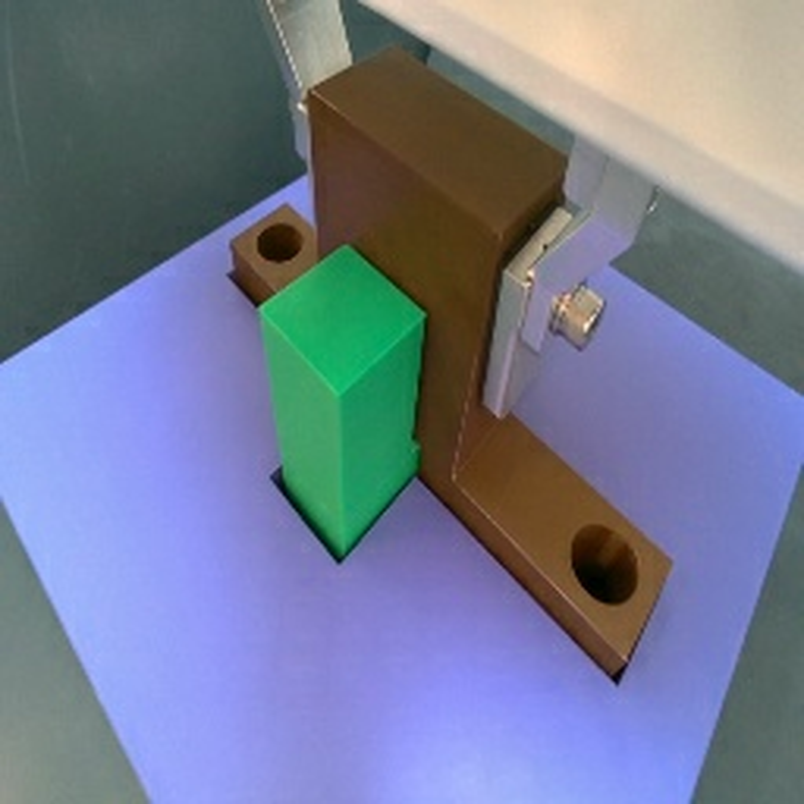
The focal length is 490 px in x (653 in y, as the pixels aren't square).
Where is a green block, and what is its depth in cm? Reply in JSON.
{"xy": [340, 340], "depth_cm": 11.7}
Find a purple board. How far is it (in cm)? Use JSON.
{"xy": [227, 654], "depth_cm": 13.1}
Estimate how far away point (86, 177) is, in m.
0.24
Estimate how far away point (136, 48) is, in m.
0.25
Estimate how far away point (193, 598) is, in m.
0.14
